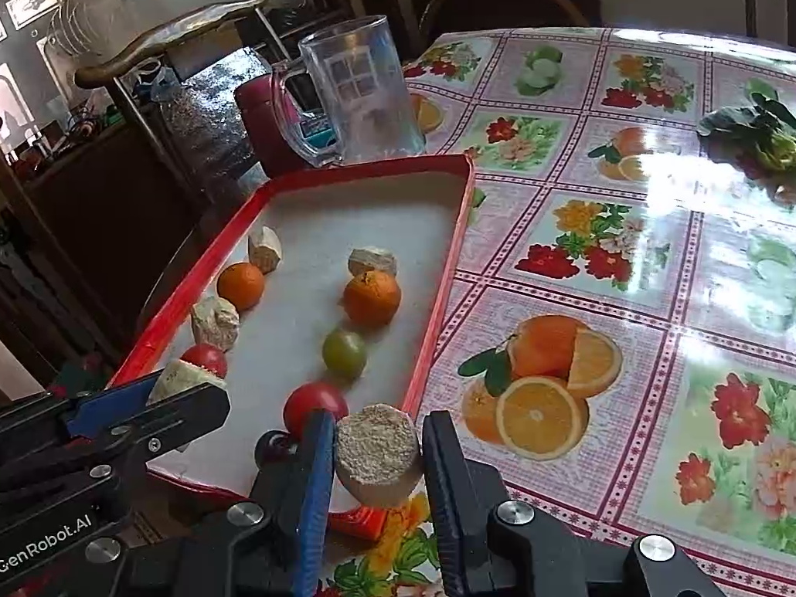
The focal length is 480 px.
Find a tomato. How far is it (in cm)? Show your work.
Pixel: (313, 395)
Endpoints: (283, 419), (341, 393)
Size in pixels = √((341 - 283)² + (419 - 393)²) = 64 px
Real size ≈ 3.2 cm
Depth = focal length · real size / size in pixels = 480 · 3.2 / 64 = 24.0 cm
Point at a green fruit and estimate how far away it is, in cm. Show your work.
Pixel: (343, 349)
Endpoints: (321, 346), (366, 361)
Size in pixels = √((366 - 321)² + (361 - 346)²) = 47 px
Real size ≈ 2.7 cm
Depth = focal length · real size / size in pixels = 480 · 2.7 / 47 = 27.6 cm
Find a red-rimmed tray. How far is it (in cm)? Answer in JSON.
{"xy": [403, 206], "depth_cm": 39.1}
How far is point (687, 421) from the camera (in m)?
0.19
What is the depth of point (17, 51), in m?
1.01
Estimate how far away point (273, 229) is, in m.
0.43
